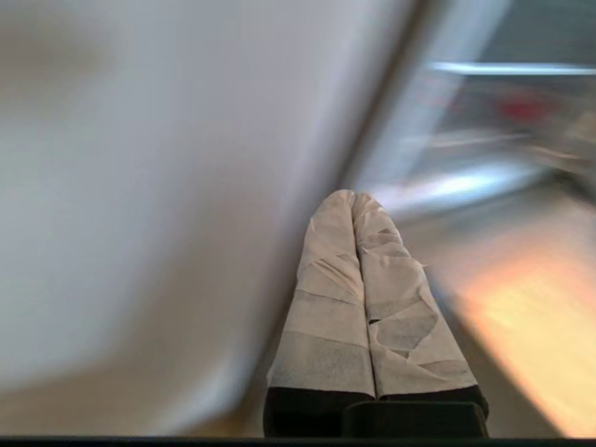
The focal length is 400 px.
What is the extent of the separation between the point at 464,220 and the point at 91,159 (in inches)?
20.07

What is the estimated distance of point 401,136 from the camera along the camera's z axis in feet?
1.248

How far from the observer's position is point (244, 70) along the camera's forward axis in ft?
0.881

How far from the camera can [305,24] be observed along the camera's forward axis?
260 millimetres

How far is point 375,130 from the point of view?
0.384m

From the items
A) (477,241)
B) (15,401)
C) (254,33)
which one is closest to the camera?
(254,33)

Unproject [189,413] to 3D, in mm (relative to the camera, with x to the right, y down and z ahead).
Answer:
(-197, 342, 736)

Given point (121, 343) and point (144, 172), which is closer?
point (144, 172)

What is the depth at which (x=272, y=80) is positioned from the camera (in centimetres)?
28.4

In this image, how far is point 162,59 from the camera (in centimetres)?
23.8

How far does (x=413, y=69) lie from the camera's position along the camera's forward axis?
1.089 feet

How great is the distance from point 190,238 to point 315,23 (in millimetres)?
212

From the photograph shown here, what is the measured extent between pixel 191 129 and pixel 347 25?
0.413 feet

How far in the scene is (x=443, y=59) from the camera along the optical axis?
0.329 meters

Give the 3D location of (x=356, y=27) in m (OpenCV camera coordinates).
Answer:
(0.039, -0.133, 0.277)

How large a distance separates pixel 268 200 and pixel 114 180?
14.3 centimetres

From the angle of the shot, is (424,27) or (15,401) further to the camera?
(15,401)

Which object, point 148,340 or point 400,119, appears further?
point 148,340

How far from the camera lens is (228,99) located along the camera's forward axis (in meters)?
0.279

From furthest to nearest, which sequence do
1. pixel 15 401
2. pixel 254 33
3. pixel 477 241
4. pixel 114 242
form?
pixel 477 241
pixel 15 401
pixel 114 242
pixel 254 33

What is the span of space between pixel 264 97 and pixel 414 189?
31.8 cm

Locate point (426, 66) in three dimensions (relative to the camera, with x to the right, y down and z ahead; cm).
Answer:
(10.2, -12.6, 32.4)
